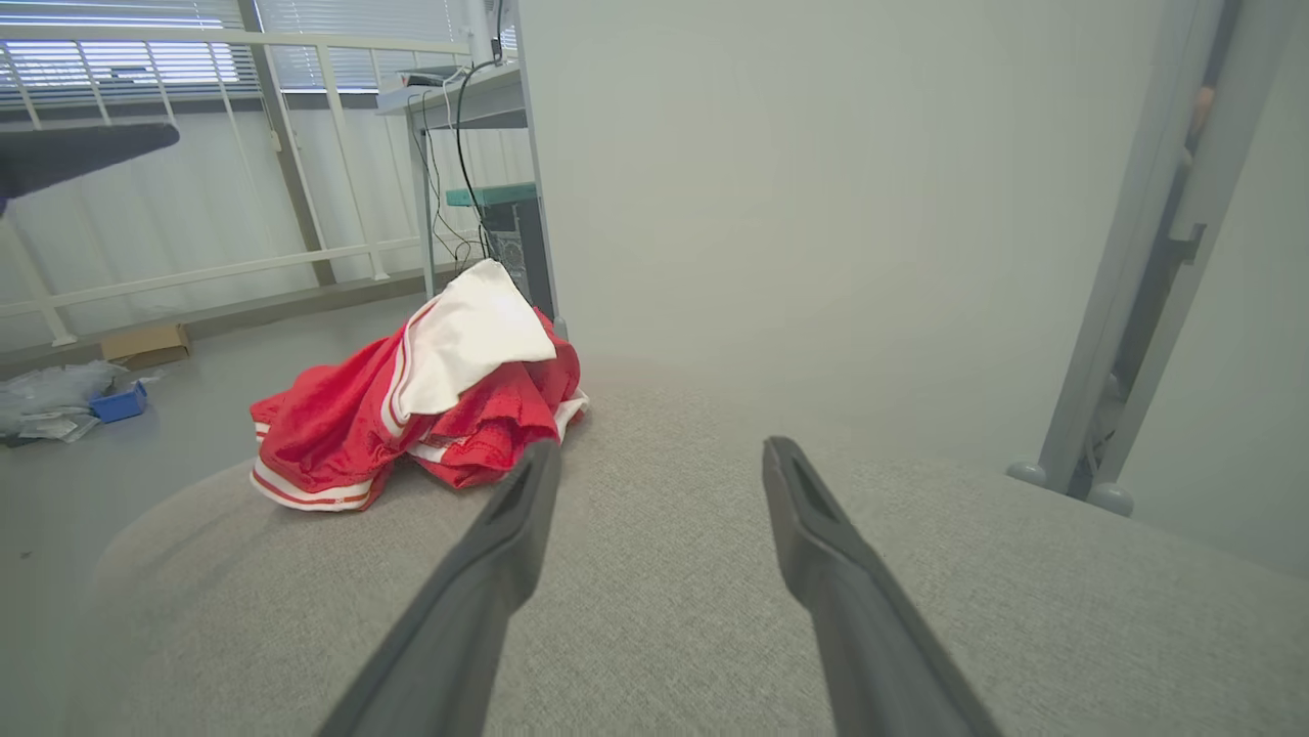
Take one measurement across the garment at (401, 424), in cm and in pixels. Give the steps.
Real span ≈ 20.4 cm
Edge pixels: (277, 502), (551, 331)
Apparent span = √((551 − 277)² + (502 − 331)²) = 323 px
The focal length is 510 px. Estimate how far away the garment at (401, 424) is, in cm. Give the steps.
Depth = focal length × real span / apparent span = 510 × 20.4 / 323 = 32.2 cm
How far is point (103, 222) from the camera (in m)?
1.986
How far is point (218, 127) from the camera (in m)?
2.151
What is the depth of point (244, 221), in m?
2.328
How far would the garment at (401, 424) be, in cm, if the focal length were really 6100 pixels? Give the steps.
Depth = focal length × real span / apparent span = 6100 × 20.4 / 323 = 385.3 cm
